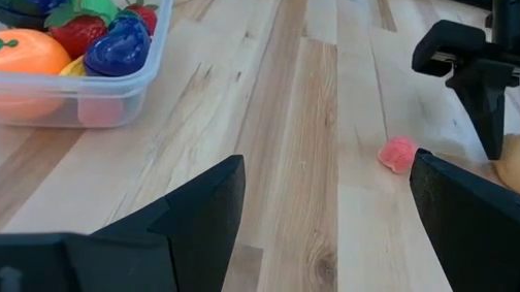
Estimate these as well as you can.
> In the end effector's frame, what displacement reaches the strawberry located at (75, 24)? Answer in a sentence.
Head 15 centimeters to the left, 3 centimeters up and 13 centimeters forward.
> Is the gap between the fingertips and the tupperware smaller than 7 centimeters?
nope
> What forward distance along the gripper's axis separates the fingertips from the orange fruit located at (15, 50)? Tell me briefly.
Still 10 centimeters.
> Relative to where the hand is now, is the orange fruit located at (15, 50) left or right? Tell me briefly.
The answer is left.
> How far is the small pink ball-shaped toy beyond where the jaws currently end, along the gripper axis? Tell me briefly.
Looks like 13 centimeters.
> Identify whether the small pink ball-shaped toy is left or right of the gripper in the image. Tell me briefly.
Right, no doubt.
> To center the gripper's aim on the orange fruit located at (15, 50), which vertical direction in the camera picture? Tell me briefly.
Shift up.
